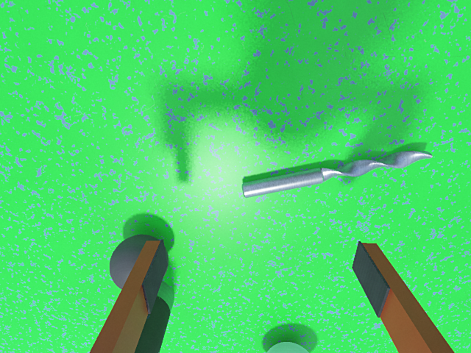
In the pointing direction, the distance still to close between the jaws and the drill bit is 4.7 centimetres.
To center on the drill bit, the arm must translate right.
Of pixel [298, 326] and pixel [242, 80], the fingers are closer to pixel [242, 80].
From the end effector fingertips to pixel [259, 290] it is 10.3 centimetres.
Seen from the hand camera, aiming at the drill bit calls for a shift up.
